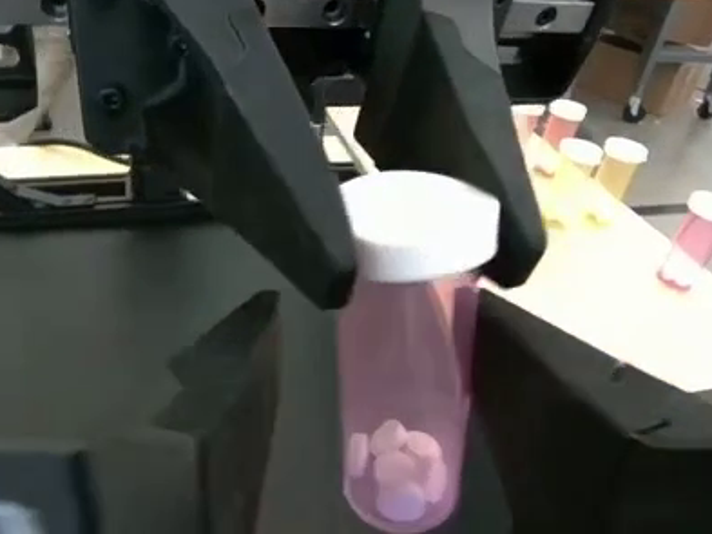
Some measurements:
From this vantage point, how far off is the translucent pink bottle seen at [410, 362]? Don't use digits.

Four inches.

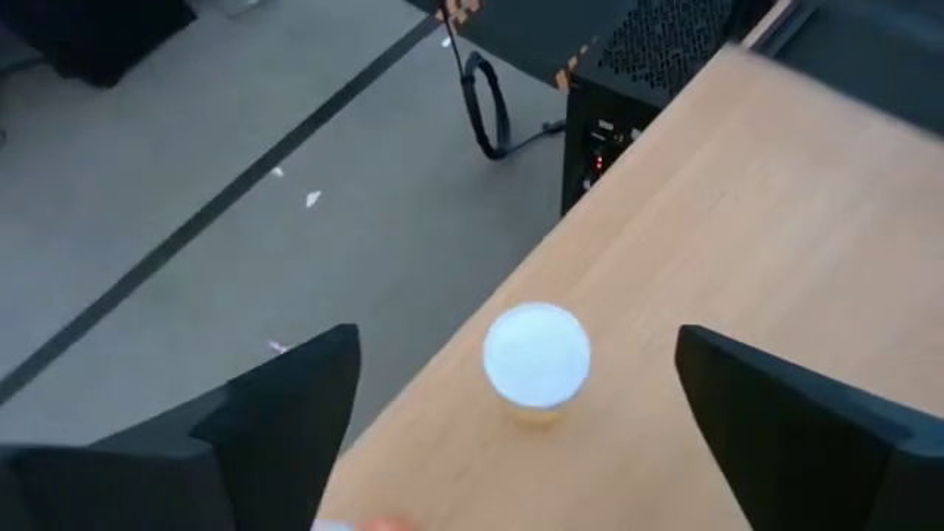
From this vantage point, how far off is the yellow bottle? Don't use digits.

Four inches.

